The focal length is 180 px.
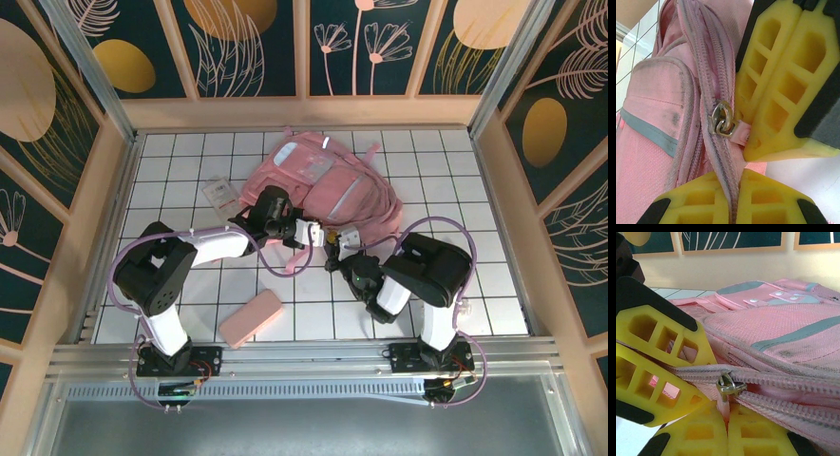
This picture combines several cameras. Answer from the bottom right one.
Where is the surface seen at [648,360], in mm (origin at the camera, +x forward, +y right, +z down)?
(81, -35, 7)

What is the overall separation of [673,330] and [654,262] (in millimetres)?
689

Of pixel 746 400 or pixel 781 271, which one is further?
pixel 781 271

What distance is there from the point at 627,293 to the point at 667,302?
0.055ft

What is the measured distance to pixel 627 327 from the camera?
0.076 metres

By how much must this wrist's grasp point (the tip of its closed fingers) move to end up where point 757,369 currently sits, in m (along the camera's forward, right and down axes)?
(0.006, 0.016, -0.022)

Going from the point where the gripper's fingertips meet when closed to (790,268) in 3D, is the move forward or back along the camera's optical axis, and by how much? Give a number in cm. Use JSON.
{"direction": "forward", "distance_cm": 39.2}

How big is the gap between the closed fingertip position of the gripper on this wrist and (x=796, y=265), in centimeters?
48.2

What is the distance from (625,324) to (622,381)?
25mm

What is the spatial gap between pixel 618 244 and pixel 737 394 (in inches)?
3.70

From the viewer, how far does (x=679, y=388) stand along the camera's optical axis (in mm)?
88

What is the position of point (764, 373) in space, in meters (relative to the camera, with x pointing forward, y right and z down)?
(0.075, 0.015, 0.012)

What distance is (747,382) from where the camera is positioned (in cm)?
7.7

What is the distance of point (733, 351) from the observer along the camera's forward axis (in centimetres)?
11.2

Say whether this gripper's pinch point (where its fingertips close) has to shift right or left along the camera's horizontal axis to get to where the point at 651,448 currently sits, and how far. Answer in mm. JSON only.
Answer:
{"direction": "left", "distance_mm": 23}

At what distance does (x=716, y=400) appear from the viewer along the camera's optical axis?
9.0 cm

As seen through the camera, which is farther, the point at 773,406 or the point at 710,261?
the point at 710,261

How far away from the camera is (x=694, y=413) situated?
7.7cm

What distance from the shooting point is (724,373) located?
7.7cm

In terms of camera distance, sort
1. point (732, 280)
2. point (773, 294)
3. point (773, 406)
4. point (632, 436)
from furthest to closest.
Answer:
point (732, 280)
point (773, 294)
point (632, 436)
point (773, 406)

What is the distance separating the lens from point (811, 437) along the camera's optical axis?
60 mm

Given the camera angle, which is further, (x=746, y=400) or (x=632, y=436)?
(x=632, y=436)

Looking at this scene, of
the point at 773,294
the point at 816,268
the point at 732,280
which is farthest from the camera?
the point at 732,280

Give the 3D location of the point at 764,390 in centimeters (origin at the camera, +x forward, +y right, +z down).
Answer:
(7.6, 1.5, 1.9)

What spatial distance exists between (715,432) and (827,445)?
0.119 ft

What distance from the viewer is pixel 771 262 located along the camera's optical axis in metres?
0.497

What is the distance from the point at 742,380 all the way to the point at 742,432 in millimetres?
19
